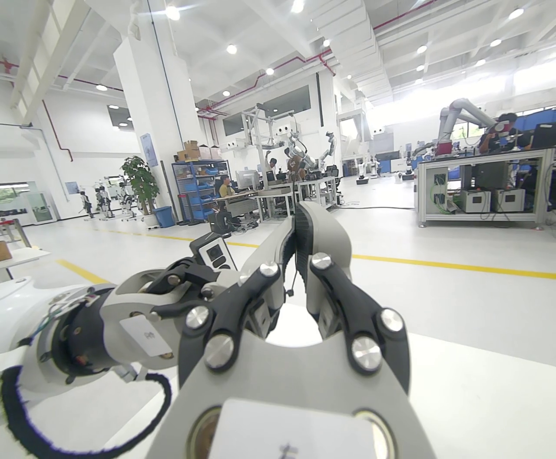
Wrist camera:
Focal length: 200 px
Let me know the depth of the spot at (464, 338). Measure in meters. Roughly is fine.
The spot at (464, 338) has a depth from the camera of 1.1 m.
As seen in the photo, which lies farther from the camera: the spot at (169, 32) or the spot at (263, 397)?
Of the spot at (169, 32) and the spot at (263, 397), the one sitting further away is the spot at (169, 32).
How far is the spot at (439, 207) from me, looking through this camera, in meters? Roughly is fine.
The spot at (439, 207) has a depth from the camera of 2.7 m.
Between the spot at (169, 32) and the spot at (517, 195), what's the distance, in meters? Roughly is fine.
The segment joining the spot at (169, 32) and the spot at (517, 195) has a length of 6.5 m.
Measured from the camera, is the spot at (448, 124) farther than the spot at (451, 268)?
yes
